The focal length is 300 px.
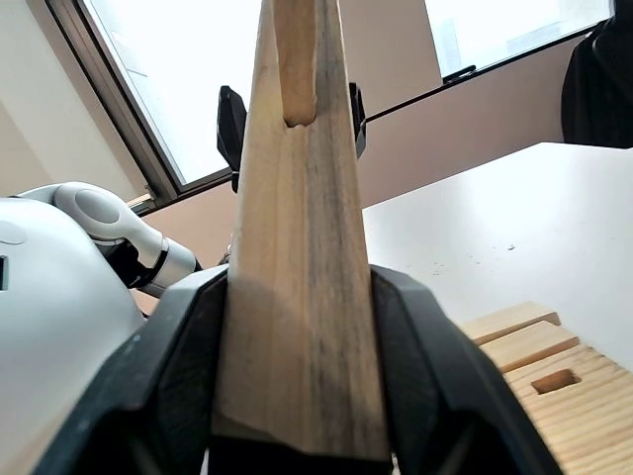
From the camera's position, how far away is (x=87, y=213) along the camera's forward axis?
1.010 ft

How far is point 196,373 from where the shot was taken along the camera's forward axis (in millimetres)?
68

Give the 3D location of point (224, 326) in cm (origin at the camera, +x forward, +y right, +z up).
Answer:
(8.3, -2.4, -1.9)

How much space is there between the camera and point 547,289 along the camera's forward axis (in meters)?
0.360

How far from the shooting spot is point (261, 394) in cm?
7.3

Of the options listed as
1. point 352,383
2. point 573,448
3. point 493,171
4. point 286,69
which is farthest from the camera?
point 493,171

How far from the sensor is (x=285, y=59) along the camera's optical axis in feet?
0.324

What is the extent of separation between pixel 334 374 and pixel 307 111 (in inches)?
3.51

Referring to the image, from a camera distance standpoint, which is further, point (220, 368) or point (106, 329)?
point (106, 329)

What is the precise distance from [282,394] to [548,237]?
0.517 m

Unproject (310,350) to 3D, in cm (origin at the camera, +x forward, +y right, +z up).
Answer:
(7.6, 0.0, -2.4)

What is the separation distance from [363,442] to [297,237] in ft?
0.185

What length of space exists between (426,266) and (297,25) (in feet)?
1.518

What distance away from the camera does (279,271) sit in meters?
0.088

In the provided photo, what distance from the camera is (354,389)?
0.237 feet

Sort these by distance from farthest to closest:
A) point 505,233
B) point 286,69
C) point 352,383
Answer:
point 505,233 > point 286,69 > point 352,383

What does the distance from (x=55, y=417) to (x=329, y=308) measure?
8.44 inches

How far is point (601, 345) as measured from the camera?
0.904ft

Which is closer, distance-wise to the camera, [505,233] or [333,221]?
[333,221]

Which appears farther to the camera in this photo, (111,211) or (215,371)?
(111,211)

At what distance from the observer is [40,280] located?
0.214 m

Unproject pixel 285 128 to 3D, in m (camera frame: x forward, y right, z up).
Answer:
(0.110, -0.010, 0.047)
